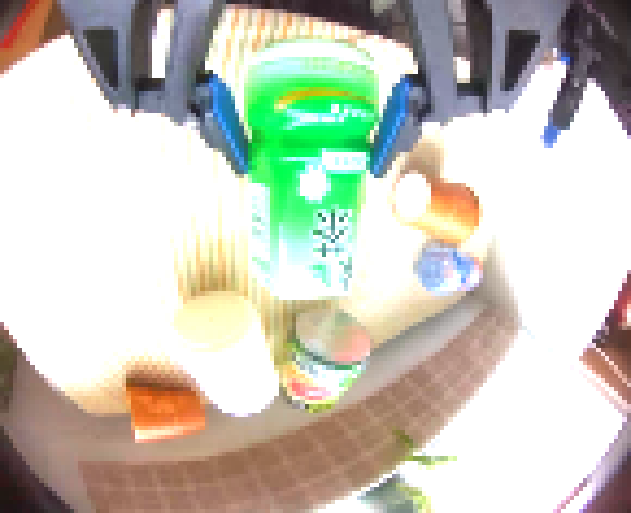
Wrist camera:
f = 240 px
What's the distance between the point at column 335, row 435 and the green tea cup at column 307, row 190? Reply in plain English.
Measured point to point, the point at column 335, row 435 and the green tea cup at column 307, row 190 are 34 cm apart.
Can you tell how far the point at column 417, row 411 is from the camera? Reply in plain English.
Seen from the camera, the point at column 417, row 411 lies at a depth of 29 cm.
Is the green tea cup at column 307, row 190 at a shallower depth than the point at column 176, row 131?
yes
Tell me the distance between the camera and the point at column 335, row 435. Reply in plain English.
The point at column 335, row 435 appears at a camera distance of 26 cm.
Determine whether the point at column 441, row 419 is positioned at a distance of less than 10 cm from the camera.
no
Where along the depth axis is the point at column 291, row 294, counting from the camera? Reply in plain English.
From the viewpoint of this photo, the point at column 291, row 294 is 11 cm away.
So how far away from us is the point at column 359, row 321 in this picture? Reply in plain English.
In this image, the depth of the point at column 359, row 321 is roughly 24 cm.
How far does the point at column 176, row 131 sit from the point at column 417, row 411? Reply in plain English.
Taking depth into account, the point at column 417, row 411 and the point at column 176, row 131 are 45 cm apart.
